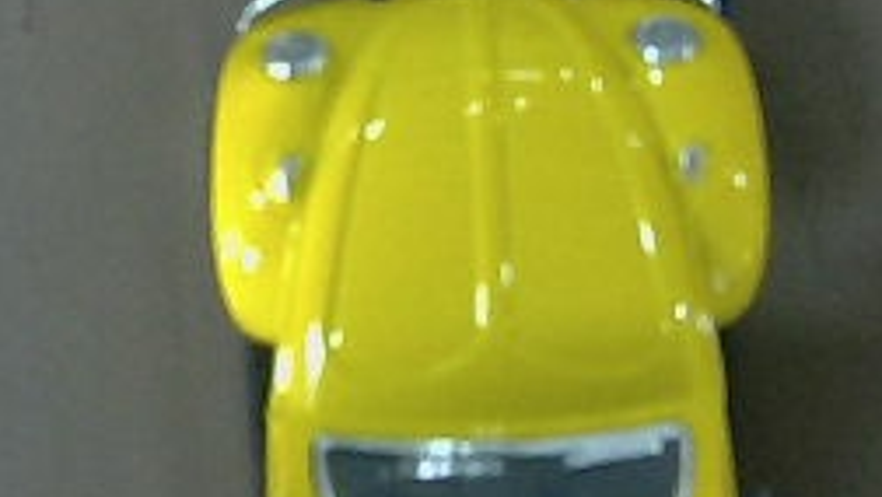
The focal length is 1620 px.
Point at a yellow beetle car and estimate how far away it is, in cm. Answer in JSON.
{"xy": [491, 176], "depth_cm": 13.4}
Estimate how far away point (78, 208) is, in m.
0.159
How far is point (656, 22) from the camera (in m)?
0.139
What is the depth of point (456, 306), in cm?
13.2
